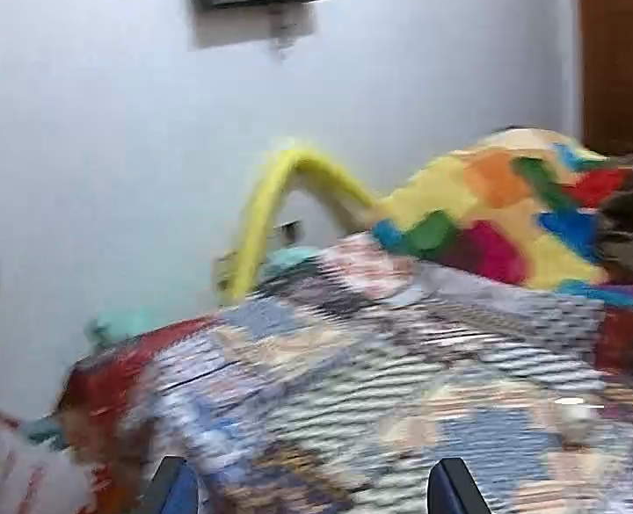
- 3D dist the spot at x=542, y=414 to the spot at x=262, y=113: 118.6 centimetres.
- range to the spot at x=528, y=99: 248.2 centimetres.
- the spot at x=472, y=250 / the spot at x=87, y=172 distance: 87.8 centimetres.
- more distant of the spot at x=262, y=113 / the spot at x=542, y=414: The spot at x=262, y=113.
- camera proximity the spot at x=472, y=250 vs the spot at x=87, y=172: The spot at x=472, y=250.
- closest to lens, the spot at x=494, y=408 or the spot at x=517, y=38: The spot at x=494, y=408.
